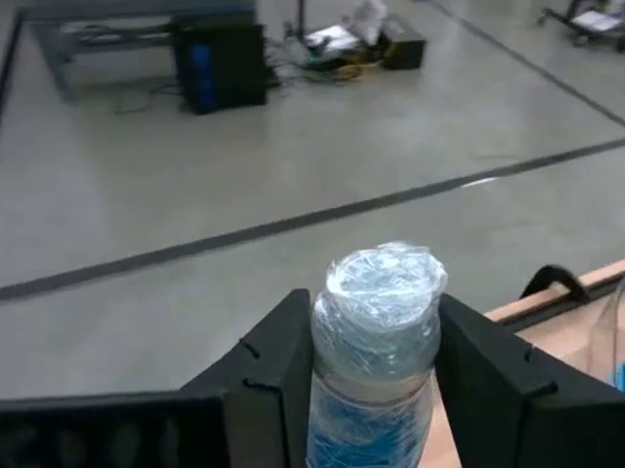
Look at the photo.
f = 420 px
[INFO] point (26,180)/point (125,299) closer to camera: Point (125,299).
[INFO] point (113,221) depth from viewpoint: 1.91 m.
[INFO] point (473,159) depth: 2.29 m.
[INFO] more distant: point (179,363) or point (44,135): Point (44,135).
[INFO] estimated 3D distance, point (26,180) to point (93,137): 0.42 m.
[INFO] point (93,137) distance to camera: 2.36 m.
[INFO] d(point (179,363), point (44,135)): 1.67 m.
